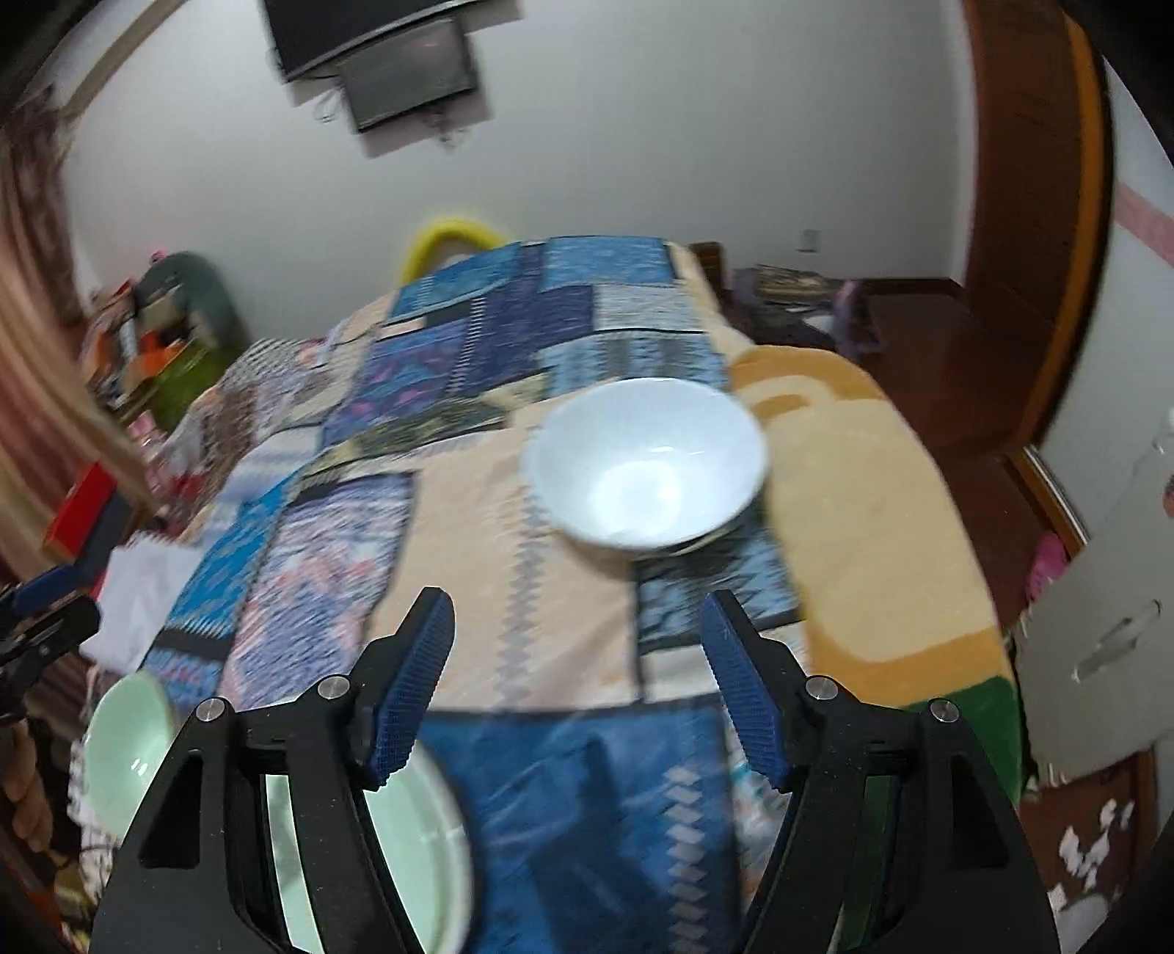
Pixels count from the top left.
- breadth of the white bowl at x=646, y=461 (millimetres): 145
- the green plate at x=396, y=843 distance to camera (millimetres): 159
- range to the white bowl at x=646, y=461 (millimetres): 312
